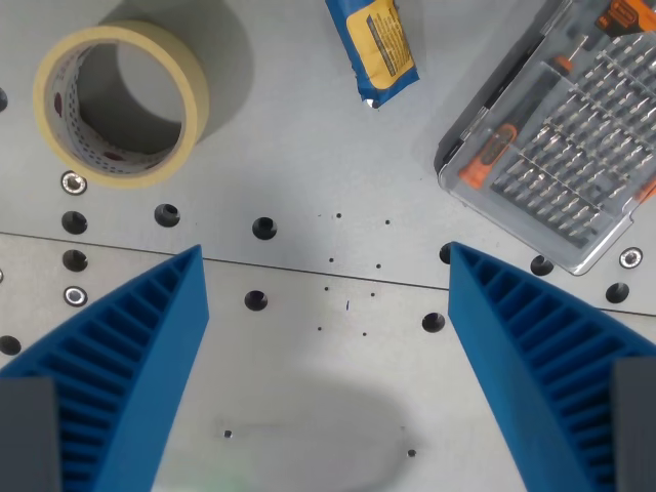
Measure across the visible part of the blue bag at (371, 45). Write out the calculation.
Real size ≈ 3.5 cm
Edge pixels: (348, 54), (404, 33)
Size in the image = sqrt((404 - 348)^2 + (54 - 33)^2) = 60 px
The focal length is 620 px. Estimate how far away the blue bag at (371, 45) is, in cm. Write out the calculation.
Distance = focal length * real size / size in the image = 620 * 3.5 / 60 = 36.2 cm
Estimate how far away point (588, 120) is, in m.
0.40
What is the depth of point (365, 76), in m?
0.38
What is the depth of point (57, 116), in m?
0.38
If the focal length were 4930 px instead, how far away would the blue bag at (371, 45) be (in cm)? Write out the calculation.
Distance = focal length * real size / size in the image = 4930 * 3.5 / 60 = 287.6 cm
